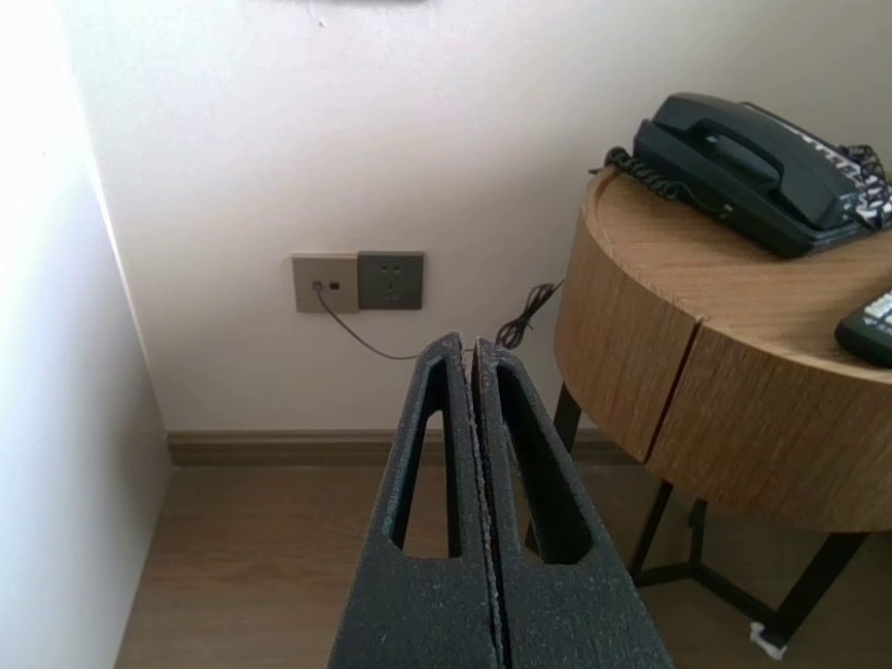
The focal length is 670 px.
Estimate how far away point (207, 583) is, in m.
0.99
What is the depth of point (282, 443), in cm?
112.9
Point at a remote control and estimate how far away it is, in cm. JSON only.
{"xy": [890, 330], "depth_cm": 46.2}
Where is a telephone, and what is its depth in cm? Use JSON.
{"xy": [798, 191], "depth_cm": 56.0}
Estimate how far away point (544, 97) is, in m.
0.78
